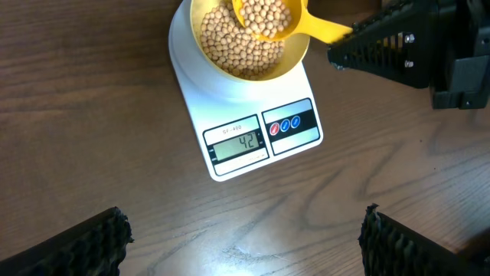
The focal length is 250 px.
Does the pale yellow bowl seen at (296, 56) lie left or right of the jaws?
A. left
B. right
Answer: B
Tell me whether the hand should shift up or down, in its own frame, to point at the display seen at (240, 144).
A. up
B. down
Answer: B
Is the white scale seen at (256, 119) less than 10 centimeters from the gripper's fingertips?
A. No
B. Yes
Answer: A
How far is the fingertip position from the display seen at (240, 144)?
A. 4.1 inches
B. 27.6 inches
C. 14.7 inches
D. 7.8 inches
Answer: D
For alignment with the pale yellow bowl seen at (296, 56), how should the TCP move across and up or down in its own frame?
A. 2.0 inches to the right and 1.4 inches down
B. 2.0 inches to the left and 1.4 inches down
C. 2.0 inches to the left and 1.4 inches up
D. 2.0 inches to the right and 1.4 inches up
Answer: D
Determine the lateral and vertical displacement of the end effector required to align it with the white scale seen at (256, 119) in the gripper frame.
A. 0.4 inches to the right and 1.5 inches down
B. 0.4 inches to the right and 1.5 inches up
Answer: A
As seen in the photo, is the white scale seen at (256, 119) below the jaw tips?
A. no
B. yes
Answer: A
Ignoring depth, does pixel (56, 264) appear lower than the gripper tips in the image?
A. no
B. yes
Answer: B
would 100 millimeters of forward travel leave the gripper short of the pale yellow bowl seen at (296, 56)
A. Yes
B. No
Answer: A
